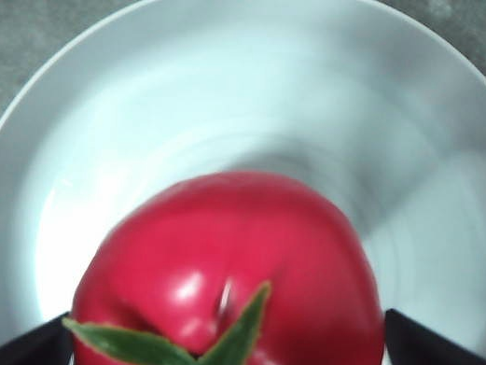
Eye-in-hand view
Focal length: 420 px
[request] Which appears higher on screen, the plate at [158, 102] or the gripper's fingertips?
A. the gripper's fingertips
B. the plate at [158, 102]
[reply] B. the plate at [158, 102]
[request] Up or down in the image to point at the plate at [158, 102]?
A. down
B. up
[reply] B. up
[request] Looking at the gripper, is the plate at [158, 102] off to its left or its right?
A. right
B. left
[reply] B. left
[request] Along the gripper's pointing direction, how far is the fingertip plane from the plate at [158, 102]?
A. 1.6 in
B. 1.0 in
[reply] A. 1.6 in
